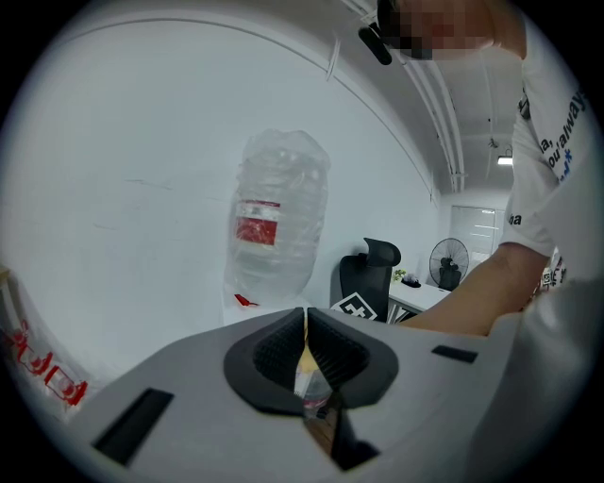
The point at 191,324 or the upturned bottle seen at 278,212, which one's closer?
The upturned bottle seen at 278,212.

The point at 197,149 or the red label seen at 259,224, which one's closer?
The red label seen at 259,224.

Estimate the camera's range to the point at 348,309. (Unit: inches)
9.3 in.

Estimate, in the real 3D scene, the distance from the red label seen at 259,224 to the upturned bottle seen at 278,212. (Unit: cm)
4.9 cm.

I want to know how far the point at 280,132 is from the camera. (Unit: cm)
26.6 cm.

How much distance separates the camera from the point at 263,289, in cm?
32.1 cm.

